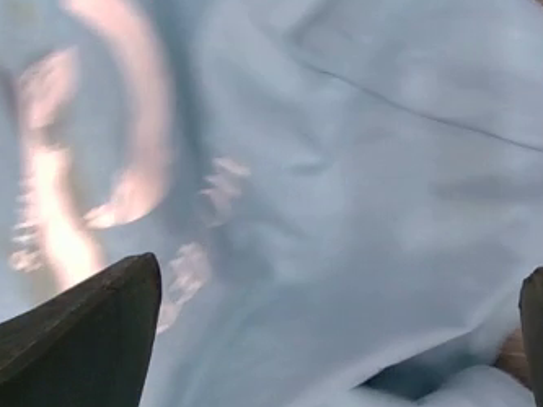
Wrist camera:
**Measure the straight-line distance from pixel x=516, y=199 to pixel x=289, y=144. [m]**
0.10

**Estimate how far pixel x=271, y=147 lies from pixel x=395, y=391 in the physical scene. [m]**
0.12

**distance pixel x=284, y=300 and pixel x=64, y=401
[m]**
0.21

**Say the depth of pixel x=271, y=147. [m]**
0.31

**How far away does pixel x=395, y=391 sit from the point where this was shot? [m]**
0.28

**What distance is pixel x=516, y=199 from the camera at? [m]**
0.27

